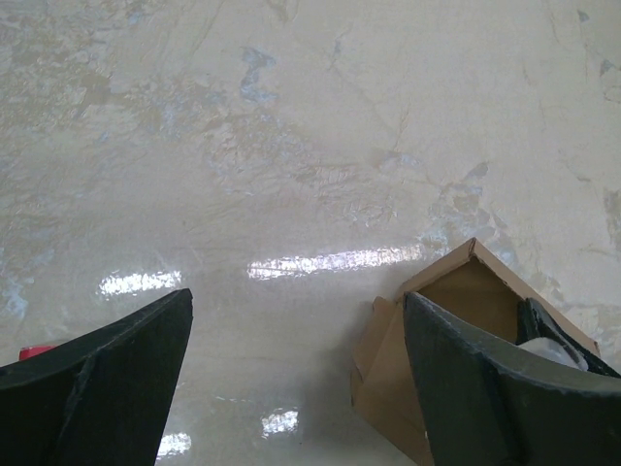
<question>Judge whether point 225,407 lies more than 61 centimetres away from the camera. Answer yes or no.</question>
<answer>no</answer>
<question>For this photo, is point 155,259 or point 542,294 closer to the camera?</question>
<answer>point 155,259</answer>
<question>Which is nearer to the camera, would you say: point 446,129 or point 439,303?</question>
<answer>point 439,303</answer>
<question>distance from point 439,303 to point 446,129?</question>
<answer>18.5 centimetres</answer>
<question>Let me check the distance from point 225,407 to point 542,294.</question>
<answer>31.2 centimetres</answer>
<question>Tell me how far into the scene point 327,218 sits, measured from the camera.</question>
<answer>33.4 centimetres</answer>
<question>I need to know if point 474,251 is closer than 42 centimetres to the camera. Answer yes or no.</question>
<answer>yes</answer>
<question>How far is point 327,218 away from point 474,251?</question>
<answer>12.6 centimetres</answer>
